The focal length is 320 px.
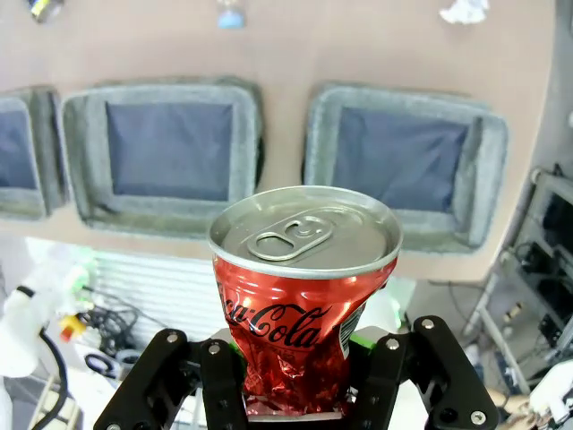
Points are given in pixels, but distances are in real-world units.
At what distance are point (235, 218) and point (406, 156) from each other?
398 mm

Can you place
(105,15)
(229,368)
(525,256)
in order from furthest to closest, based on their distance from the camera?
(525,256) > (105,15) > (229,368)

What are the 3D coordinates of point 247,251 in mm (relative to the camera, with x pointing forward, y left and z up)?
(118, 13, -10)

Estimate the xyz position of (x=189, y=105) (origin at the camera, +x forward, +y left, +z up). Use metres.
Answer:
(0.445, 0.137, 0.172)

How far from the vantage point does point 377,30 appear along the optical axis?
0.390m

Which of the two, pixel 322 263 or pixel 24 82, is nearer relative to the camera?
pixel 322 263

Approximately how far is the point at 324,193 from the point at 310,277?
64 mm

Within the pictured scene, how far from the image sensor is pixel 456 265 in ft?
1.832

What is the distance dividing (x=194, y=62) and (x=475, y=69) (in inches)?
16.57

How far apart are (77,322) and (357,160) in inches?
37.60

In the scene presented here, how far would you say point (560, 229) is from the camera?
3.804ft

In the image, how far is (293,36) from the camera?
40.2 centimetres

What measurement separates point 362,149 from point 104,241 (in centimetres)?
49.5

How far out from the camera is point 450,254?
496mm

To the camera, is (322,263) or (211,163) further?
(211,163)

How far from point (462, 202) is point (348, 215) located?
416mm

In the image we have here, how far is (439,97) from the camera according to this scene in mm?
426

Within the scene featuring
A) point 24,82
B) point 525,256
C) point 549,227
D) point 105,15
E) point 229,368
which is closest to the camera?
point 229,368

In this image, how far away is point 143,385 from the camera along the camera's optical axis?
88 millimetres

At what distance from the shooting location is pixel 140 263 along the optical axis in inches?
30.11

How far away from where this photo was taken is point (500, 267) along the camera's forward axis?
60.84 inches

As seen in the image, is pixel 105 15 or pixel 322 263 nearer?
pixel 322 263

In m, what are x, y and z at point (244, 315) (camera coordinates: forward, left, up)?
(0.106, 0.013, -0.031)
